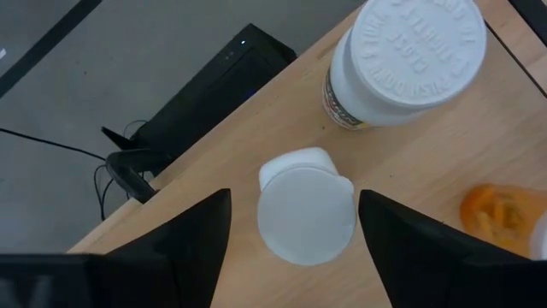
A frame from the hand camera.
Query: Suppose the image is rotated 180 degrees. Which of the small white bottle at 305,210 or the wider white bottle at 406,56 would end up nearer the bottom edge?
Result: the wider white bottle
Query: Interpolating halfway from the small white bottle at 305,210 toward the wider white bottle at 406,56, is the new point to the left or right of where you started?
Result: right
